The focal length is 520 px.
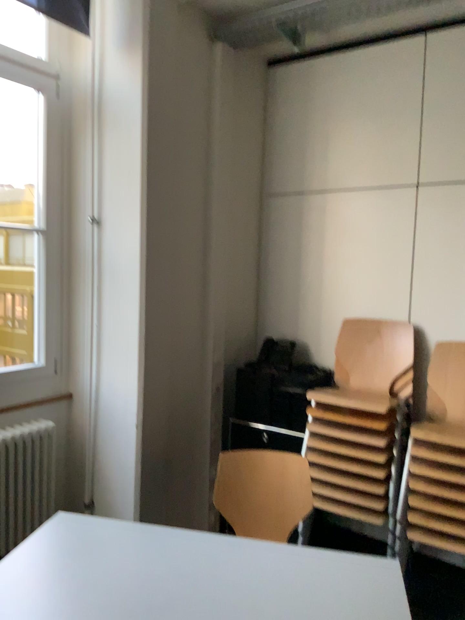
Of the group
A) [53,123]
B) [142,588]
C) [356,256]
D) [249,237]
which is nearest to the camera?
[142,588]

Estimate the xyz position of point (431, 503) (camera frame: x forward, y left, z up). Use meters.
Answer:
(2.33, -0.90, -0.91)

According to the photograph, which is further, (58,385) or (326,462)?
(58,385)

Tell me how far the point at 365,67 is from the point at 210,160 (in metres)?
1.06

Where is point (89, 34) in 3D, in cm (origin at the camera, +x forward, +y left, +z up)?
(282, 78, 147)

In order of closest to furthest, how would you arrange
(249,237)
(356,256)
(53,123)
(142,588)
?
(142,588) < (53,123) < (356,256) < (249,237)

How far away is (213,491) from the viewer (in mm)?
2355

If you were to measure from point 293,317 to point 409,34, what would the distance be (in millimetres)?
1764

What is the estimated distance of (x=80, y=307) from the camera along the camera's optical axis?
9.40 ft

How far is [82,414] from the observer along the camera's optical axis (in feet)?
9.51

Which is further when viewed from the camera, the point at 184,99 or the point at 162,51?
the point at 184,99

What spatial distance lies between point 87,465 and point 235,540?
1437mm

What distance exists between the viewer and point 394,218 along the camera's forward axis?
9.73 feet

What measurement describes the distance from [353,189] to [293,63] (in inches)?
37.1

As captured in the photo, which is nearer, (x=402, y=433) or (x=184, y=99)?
(x=402, y=433)

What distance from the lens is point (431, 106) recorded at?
2.82m

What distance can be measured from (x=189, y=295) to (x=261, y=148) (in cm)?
119

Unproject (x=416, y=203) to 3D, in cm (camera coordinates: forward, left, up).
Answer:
(289, -104, 56)

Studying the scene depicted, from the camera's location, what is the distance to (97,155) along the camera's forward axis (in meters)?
2.81

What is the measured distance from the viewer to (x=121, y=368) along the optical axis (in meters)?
2.72

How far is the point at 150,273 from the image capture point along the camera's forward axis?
104 inches

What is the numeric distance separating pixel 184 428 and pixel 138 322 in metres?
0.75

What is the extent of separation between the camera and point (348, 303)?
3.14 metres
